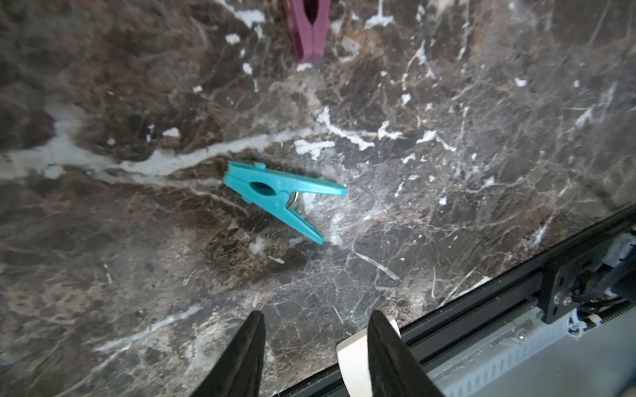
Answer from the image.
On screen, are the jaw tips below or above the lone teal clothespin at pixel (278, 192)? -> below
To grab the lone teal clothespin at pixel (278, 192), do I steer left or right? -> left
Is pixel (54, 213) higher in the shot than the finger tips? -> yes
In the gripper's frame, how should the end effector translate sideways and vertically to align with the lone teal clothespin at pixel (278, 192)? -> left by 1.6 cm, up by 4.7 cm
